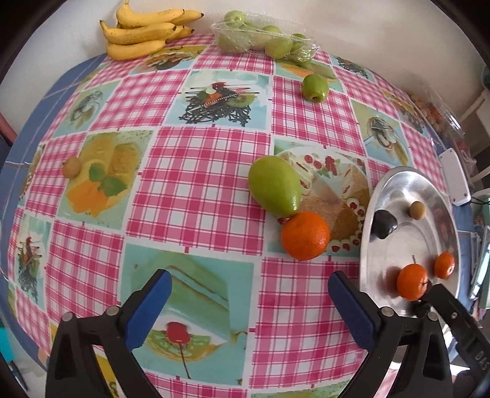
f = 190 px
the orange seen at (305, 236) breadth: 3.7 centimetres
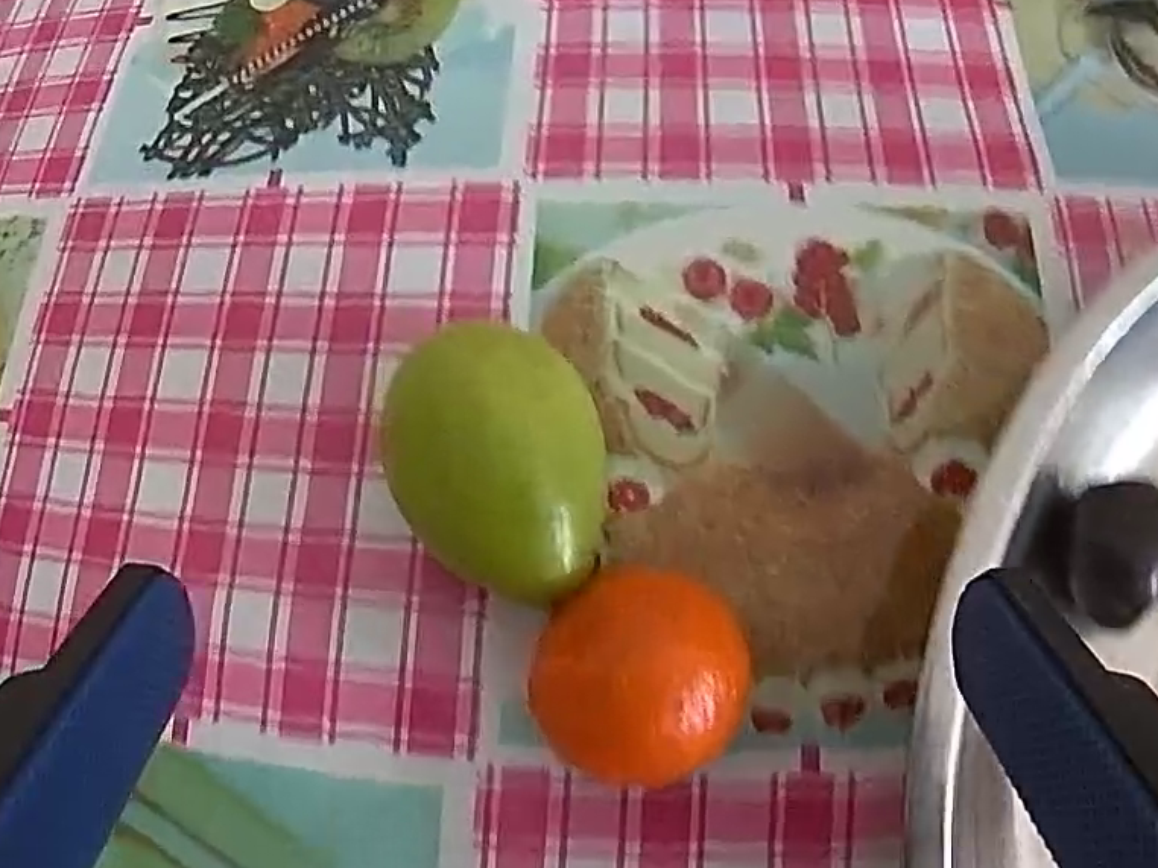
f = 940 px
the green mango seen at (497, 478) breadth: 3.8 centimetres
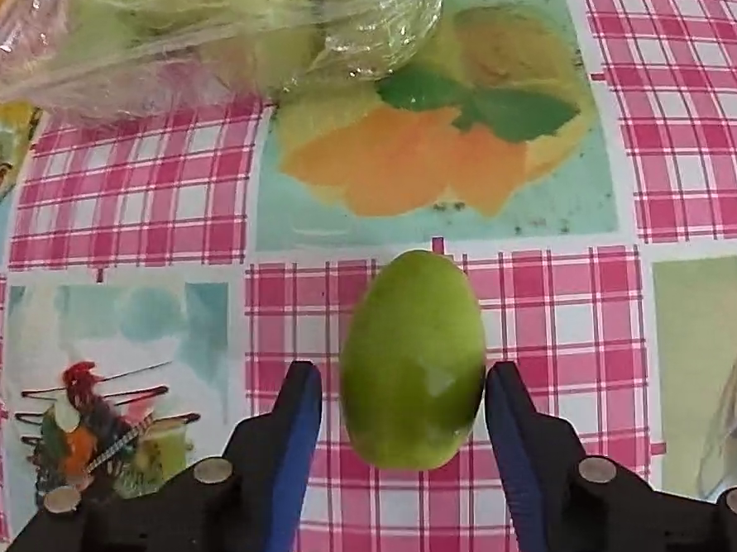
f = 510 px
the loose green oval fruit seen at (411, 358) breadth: 3.5 centimetres
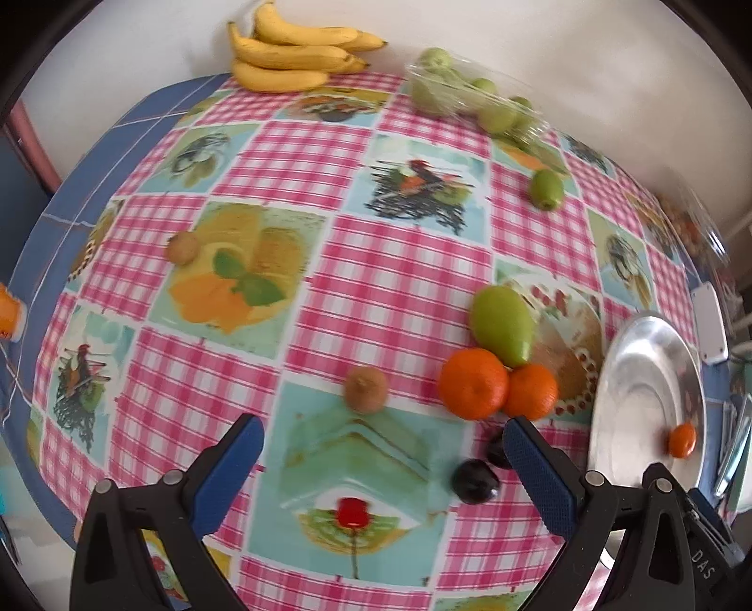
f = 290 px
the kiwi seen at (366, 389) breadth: 2.4 centimetres
